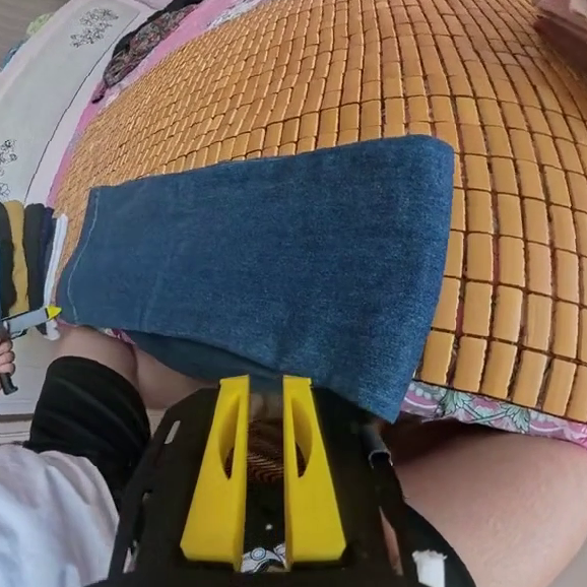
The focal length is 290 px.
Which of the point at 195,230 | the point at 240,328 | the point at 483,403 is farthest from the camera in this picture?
the point at 195,230

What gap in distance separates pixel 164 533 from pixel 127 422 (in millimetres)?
386

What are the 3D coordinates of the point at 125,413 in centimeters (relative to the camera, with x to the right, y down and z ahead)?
(-25.3, 16.7, 35.1)

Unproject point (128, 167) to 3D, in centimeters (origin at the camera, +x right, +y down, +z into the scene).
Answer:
(-32.9, -28.7, 52.7)

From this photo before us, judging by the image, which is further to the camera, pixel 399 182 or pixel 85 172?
pixel 85 172

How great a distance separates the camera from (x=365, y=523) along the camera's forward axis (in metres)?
0.05

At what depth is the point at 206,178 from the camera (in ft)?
1.08

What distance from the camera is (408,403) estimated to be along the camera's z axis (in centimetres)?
21.7

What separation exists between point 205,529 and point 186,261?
288 mm

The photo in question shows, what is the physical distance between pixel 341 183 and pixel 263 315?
0.13 meters

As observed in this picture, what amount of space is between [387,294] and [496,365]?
0.305ft

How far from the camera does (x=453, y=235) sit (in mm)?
206

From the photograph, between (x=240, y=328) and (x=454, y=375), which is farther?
(x=240, y=328)

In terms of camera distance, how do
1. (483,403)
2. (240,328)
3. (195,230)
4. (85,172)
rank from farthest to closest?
1. (85,172)
2. (195,230)
3. (240,328)
4. (483,403)

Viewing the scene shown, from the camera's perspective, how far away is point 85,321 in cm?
38.4

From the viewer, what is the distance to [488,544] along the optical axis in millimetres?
101

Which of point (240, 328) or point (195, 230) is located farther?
point (195, 230)

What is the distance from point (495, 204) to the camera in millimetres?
196

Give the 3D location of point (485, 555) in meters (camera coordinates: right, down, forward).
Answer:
(0.122, 0.138, 0.096)

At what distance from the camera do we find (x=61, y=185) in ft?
2.89

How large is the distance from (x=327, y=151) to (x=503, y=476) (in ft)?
0.96

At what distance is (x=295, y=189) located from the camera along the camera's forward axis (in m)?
0.26

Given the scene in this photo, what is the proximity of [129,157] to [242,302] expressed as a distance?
0.53 metres
